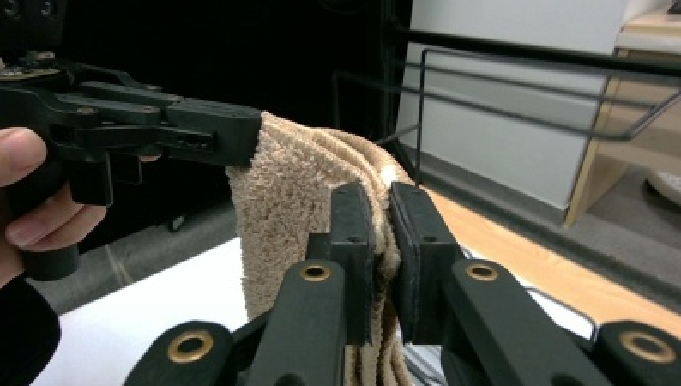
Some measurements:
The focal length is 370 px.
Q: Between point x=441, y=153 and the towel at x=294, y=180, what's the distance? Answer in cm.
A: Approximately 169.7 cm.
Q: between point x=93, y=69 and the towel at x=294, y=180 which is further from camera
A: Point x=93, y=69.
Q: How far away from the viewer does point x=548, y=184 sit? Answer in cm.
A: Approximately 141.8 cm.
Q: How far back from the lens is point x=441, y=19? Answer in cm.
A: Approximately 144.3 cm.
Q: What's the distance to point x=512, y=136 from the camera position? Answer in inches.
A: Approximately 57.1 in.
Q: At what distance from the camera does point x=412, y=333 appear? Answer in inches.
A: Approximately 3.1 in.
